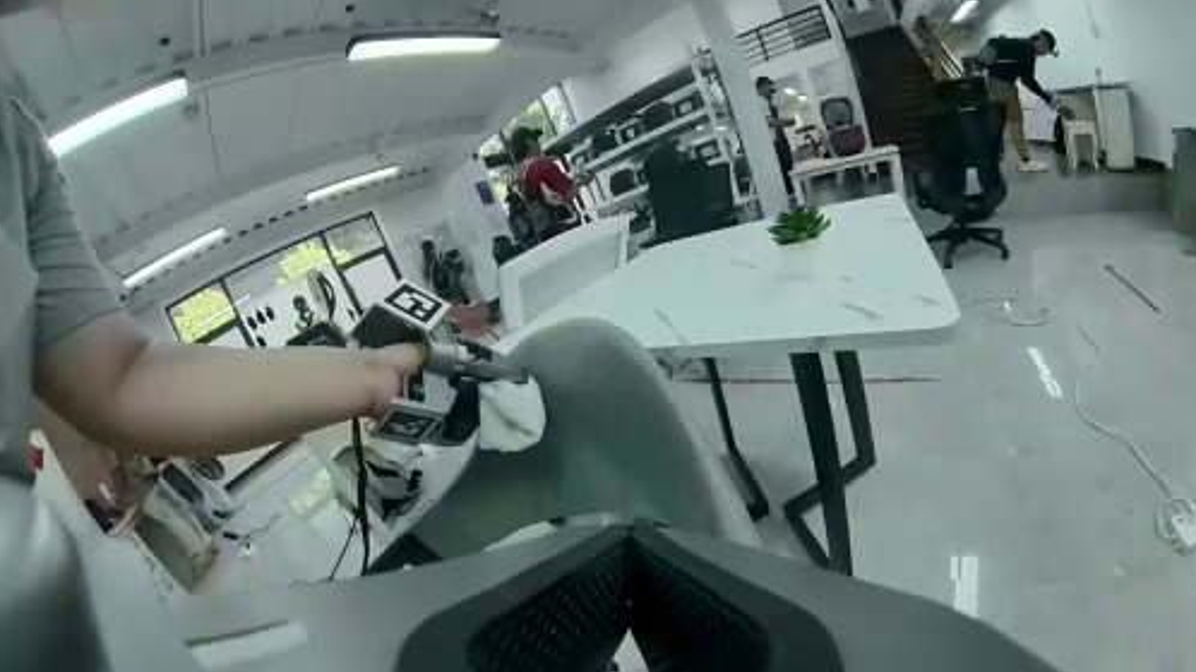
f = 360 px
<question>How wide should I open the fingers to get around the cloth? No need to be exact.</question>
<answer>8 centimeters.</answer>
